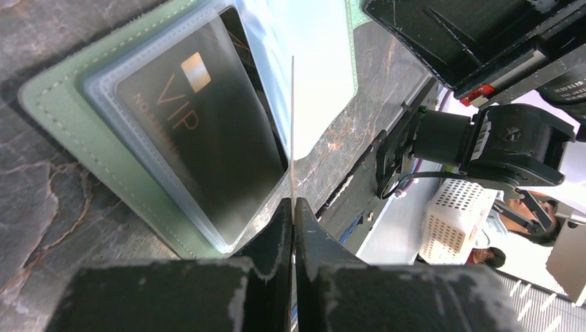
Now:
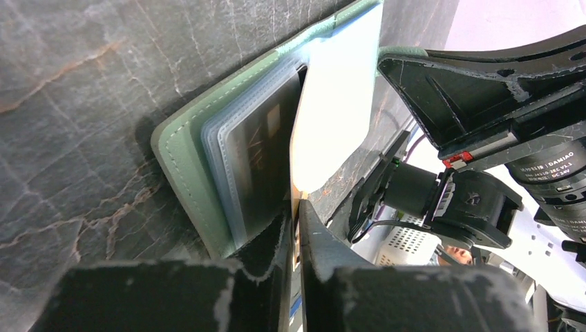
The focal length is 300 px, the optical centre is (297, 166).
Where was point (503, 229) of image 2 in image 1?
[552, 165]
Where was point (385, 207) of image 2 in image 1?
[423, 160]
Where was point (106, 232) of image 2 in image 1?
[79, 176]
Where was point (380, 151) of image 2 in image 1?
[402, 100]
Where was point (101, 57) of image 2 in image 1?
[18, 4]
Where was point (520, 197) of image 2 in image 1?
[571, 126]
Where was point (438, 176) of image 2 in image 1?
[472, 119]
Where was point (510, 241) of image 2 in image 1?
[562, 177]
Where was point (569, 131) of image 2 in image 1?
out of view
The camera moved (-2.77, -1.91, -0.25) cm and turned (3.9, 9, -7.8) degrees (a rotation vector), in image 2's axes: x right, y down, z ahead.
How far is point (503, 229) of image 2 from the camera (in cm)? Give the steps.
In image 1: (552, 165)
Lens distortion: small
Corrected for the turn = (552, 165) rotated by (-3.9, -9, 7.8) degrees = (478, 213)
Disparity in x = 478 - 503 = -25 px
Pixels from centre = 478 - 297 = 181 px
Depth = (focal length * move right - pixels from centre * move ahead) / disparity = (300 * (-2.77) - 181 * (-0.25)) / (-25) = (-831 - (-45.25)) / (-25) = -785.75 / (-25) = 31.4 cm
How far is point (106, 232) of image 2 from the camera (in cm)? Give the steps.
In image 1: (79, 176)
Lens distortion: small
Corrected for the turn = (79, 176) rotated by (-3.9, -9, 7.8) degrees = (-4, 162)
Disparity in x = -4 - 106 = -110 px
Pixels from centre = -4 - 297 = -301 px
Depth = (focal length * move right - pixels from centre * move ahead) / disparity = (300 * (-2.77) - (-301) * (-0.25)) / (-110) = (-831 - 75.25) / (-110) = -906.25 / (-110) = 8.2 cm
